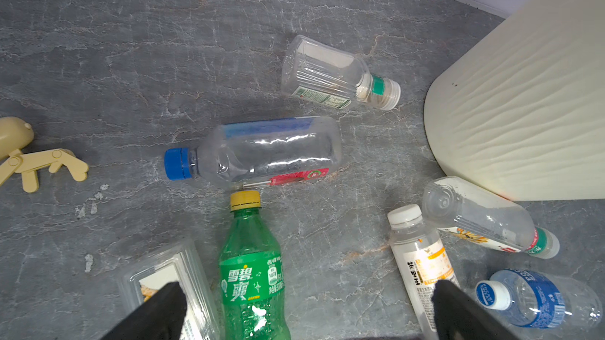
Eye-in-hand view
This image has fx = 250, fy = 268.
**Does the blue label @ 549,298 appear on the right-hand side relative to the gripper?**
yes

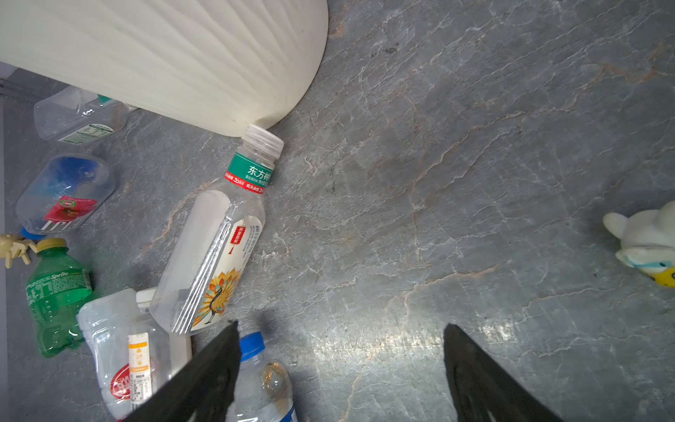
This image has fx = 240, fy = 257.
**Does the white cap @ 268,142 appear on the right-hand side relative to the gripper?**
no

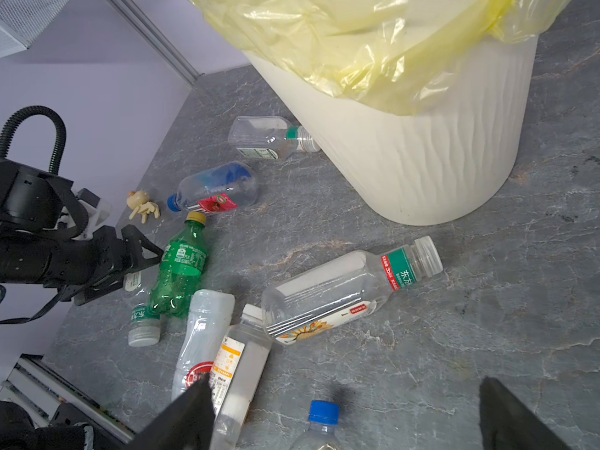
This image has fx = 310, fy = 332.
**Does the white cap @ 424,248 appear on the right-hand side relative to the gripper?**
yes

